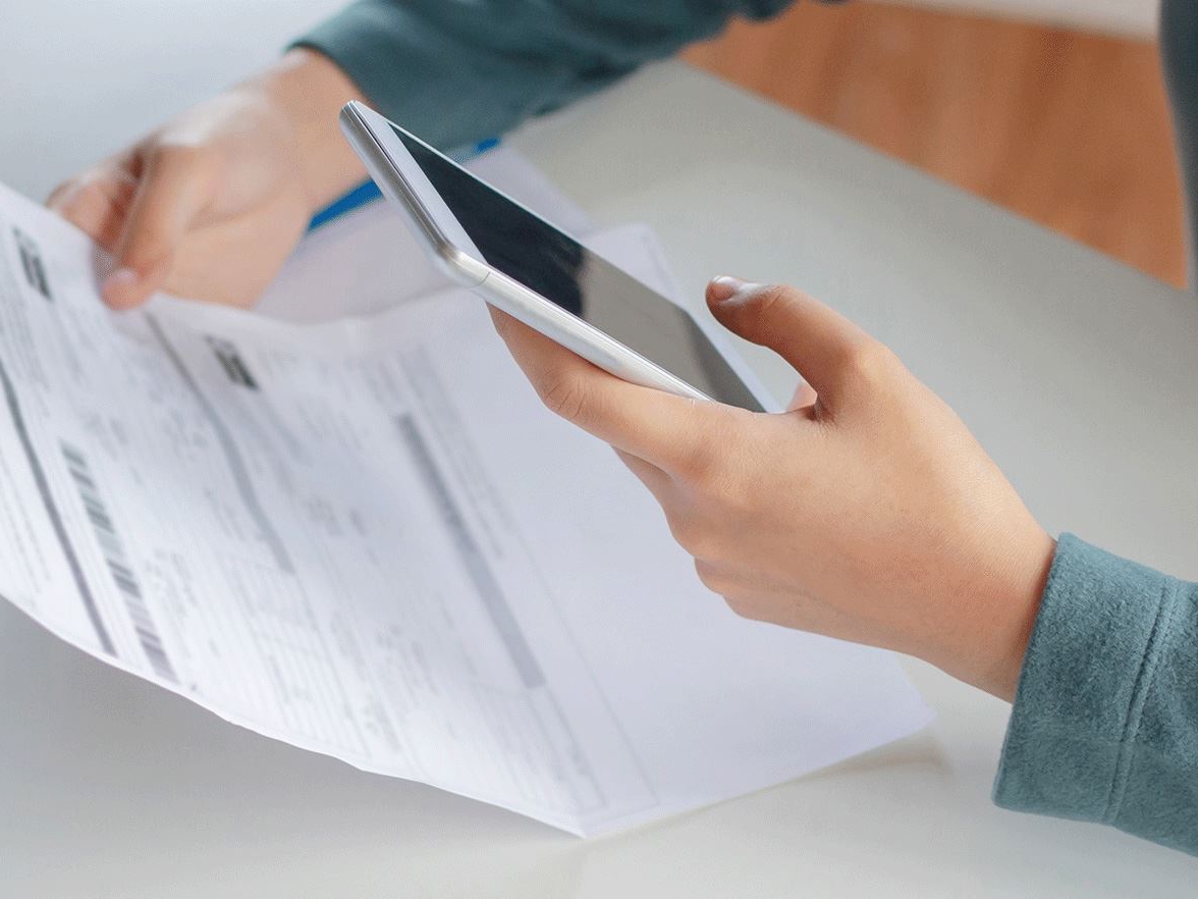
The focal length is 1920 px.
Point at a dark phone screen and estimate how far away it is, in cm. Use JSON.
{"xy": [579, 279], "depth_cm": 48.9}
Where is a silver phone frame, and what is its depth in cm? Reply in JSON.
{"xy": [495, 281], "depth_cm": 43.4}
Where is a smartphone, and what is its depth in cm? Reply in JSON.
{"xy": [540, 269], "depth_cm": 46.6}
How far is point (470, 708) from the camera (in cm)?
52.0
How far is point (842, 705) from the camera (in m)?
0.54
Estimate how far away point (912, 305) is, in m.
0.67
